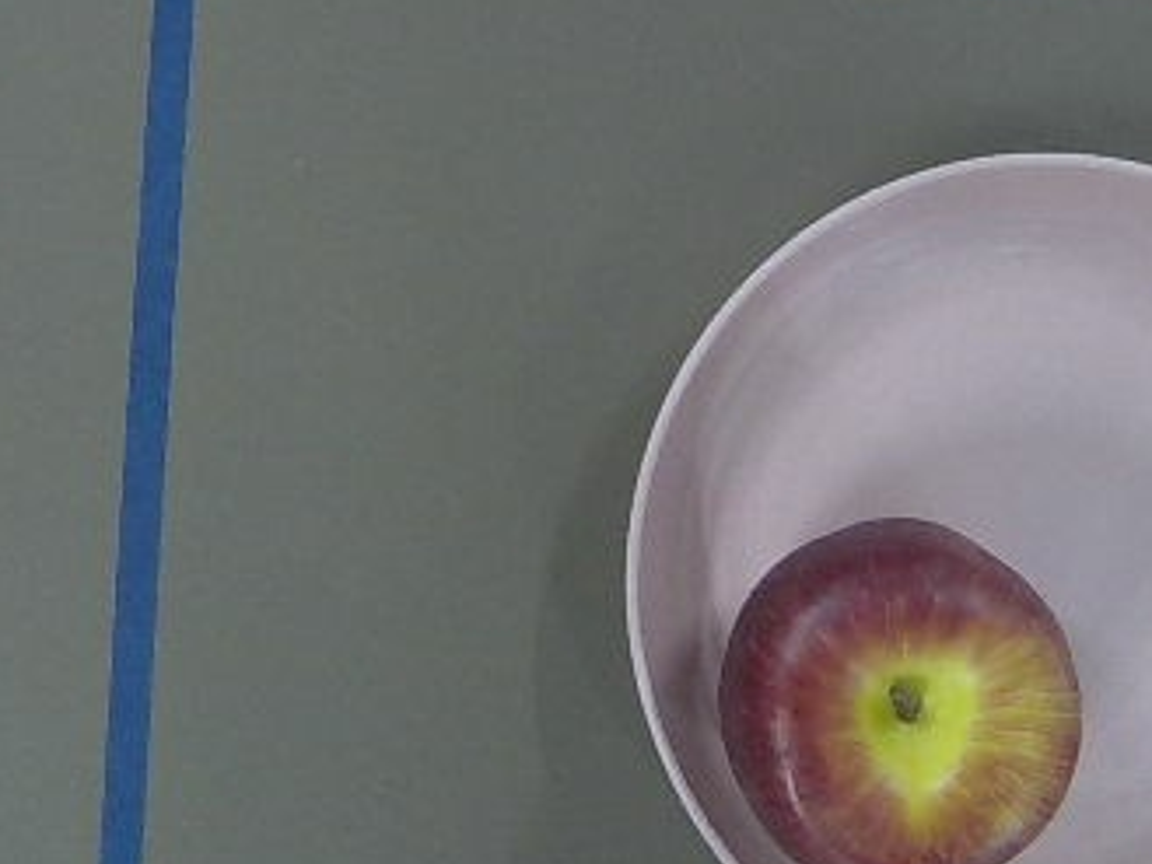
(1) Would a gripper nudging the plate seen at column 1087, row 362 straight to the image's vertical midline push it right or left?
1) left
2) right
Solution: 1
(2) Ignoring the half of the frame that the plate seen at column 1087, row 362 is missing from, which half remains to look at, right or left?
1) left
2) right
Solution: 2
